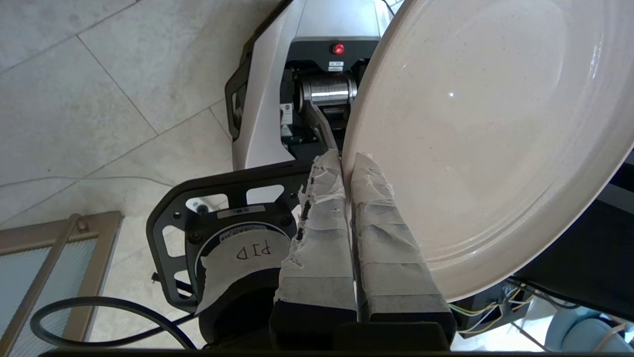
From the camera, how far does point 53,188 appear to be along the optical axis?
97.8 centimetres

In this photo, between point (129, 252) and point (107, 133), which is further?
point (129, 252)

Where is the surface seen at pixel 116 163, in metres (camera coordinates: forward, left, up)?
(1.006, 0.623, 0.046)

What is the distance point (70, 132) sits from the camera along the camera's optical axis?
3.027 ft

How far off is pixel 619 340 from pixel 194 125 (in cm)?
228.6

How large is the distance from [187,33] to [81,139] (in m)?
0.436

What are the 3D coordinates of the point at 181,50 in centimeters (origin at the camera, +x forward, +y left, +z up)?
(92.0, 38.4, 36.2)

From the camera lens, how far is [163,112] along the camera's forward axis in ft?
3.223

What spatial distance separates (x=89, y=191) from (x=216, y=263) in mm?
1000

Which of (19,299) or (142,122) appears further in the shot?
(142,122)

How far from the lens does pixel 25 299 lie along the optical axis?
68.3cm

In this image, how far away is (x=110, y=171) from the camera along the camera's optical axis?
3.310 feet

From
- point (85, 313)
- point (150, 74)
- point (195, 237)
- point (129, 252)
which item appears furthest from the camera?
point (129, 252)

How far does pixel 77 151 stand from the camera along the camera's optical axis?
37.44 inches

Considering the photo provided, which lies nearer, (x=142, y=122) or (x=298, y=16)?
(x=298, y=16)

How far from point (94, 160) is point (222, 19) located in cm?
57.0

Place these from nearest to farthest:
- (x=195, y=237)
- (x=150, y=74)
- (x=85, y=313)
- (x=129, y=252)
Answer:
1. (x=195, y=237)
2. (x=85, y=313)
3. (x=150, y=74)
4. (x=129, y=252)

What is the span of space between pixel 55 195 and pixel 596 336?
8.508 ft

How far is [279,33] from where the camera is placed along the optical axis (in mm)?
738

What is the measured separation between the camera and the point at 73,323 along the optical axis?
0.713 meters

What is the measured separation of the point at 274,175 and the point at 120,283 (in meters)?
1.240

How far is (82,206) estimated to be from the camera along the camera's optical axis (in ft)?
3.387

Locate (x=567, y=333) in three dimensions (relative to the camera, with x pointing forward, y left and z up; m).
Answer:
(1.922, -1.514, -0.936)
